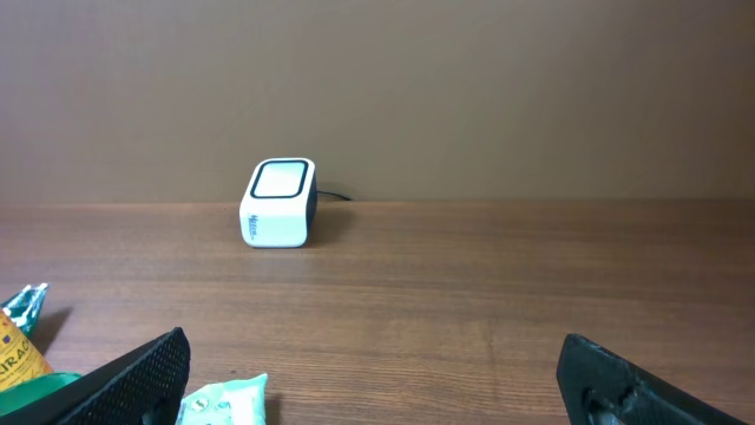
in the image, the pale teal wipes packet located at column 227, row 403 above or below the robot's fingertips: below
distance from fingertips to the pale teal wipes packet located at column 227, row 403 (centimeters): 22.7
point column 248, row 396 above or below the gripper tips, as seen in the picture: below
